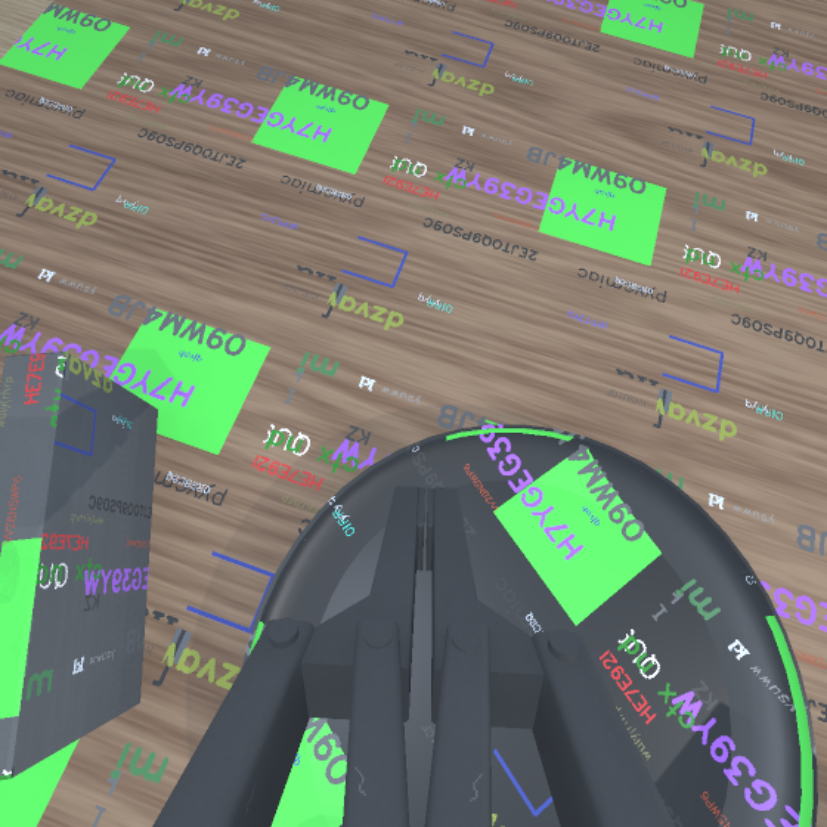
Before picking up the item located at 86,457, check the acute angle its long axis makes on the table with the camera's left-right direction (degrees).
84
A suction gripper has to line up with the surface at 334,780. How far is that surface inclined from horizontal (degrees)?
0
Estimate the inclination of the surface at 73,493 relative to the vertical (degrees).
0
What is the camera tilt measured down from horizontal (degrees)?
72
